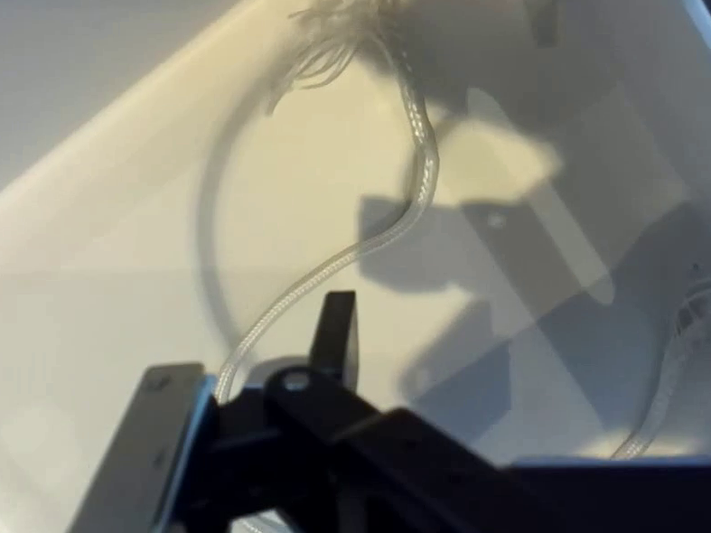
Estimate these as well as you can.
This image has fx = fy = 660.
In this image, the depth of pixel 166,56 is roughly 0.267 m.
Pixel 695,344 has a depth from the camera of 0.262 m.
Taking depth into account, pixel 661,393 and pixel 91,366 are 0.247 m apart.
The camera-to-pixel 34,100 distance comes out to 0.247 m.
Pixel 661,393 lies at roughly 0.270 m from the camera.
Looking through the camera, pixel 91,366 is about 0.308 m away.
